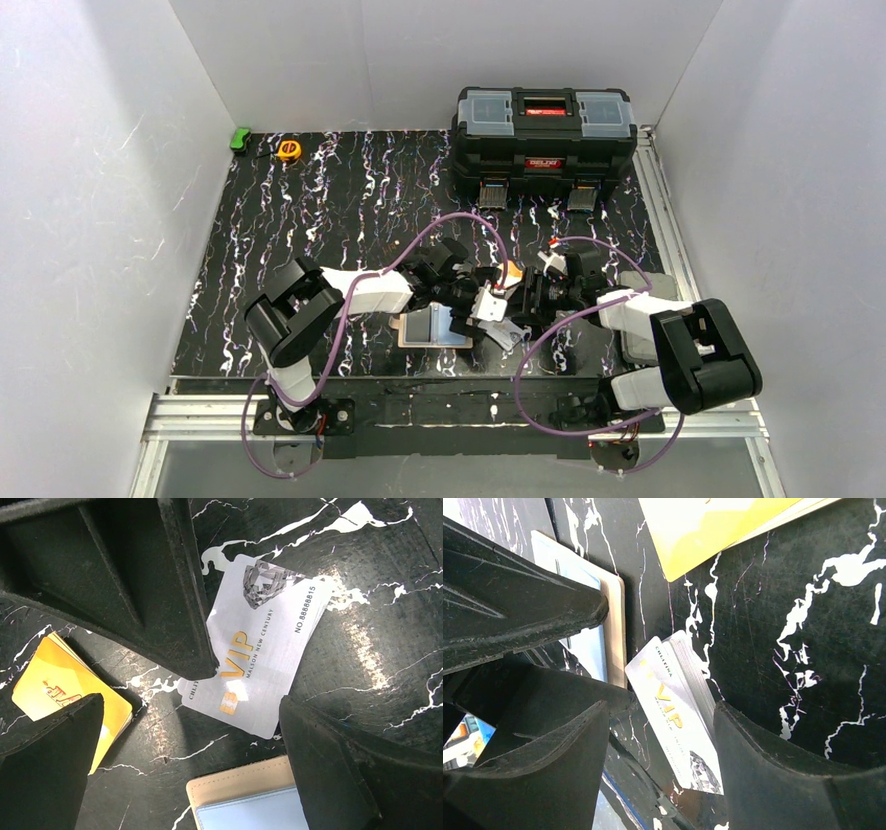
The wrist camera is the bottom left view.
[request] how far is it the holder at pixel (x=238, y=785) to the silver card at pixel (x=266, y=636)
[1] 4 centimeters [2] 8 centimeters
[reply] [2]
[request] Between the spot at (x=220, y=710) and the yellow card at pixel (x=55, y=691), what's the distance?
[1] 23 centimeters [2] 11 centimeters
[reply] [2]
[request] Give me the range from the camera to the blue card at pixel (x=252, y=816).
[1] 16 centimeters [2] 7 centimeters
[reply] [1]
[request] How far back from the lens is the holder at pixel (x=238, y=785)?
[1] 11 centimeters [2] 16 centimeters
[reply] [2]
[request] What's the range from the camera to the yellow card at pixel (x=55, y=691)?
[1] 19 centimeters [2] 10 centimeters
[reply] [1]
